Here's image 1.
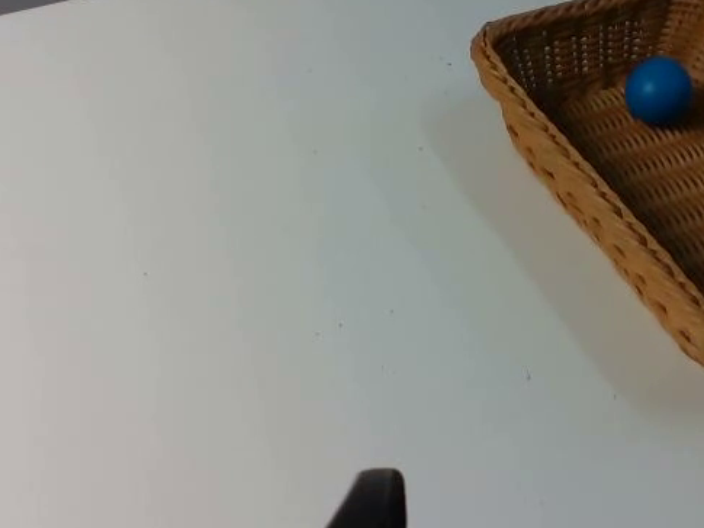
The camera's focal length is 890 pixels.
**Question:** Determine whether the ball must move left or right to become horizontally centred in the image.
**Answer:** left

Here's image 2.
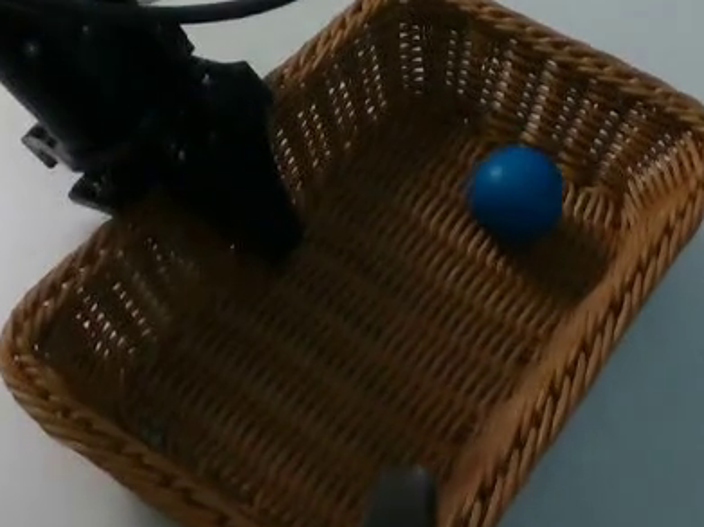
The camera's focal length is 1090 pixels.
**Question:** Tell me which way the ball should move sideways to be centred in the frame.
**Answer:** left

